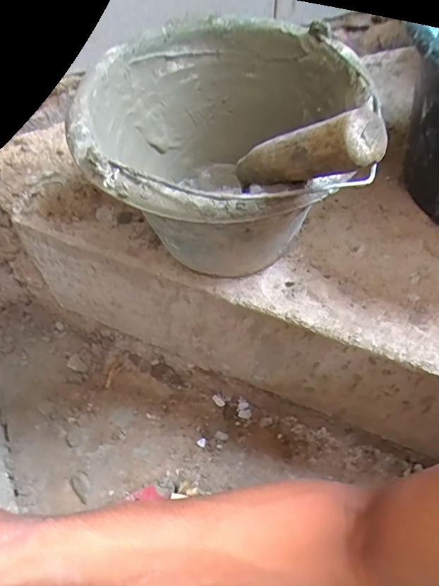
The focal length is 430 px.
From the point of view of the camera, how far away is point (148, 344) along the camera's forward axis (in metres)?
0.658

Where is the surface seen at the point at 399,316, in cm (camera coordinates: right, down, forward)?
(18.0, 2.4, 43.2)

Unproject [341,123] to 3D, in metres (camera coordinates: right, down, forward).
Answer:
(0.068, -0.095, 0.241)

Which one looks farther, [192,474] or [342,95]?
[192,474]

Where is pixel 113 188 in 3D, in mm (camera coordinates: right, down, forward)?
(-77, -76, 314)

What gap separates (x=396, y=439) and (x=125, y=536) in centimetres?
38.8

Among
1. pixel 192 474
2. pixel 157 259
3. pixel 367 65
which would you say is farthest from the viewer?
pixel 367 65

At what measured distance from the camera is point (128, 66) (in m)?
0.419

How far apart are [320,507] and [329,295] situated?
20.9 cm

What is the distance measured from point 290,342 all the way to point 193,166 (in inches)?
9.49

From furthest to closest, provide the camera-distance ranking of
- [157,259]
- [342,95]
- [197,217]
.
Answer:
1. [157,259]
2. [342,95]
3. [197,217]

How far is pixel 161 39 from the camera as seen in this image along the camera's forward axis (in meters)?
0.427

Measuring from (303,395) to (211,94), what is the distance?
1.244 ft

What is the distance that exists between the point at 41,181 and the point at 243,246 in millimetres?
303

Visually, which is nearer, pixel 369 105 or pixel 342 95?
pixel 369 105

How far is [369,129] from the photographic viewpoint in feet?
0.785

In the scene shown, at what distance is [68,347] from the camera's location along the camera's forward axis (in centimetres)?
67.2

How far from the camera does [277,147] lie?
29.4 centimetres

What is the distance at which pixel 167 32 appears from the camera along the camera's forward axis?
0.427 meters

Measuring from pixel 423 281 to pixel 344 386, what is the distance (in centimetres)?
14.4

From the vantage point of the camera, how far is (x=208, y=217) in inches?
11.88

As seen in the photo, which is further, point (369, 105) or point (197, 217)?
point (369, 105)

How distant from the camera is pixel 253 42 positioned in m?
0.437
